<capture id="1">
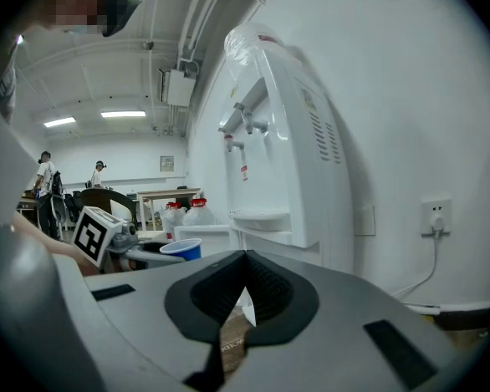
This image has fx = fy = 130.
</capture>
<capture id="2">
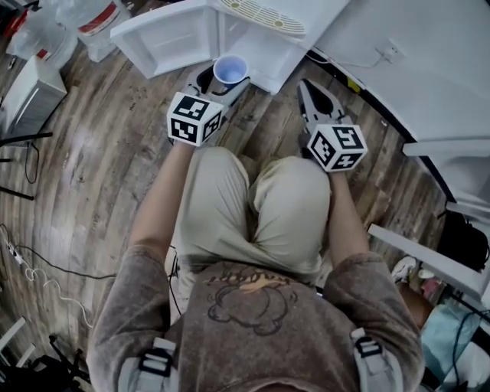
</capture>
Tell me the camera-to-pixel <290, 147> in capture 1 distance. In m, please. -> 0.184
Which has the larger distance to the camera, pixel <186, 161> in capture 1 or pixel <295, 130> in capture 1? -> pixel <186, 161> in capture 1
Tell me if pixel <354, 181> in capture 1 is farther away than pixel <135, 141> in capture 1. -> No.
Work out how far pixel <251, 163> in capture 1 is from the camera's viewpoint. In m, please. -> 0.337
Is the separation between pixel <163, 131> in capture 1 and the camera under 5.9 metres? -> Yes.
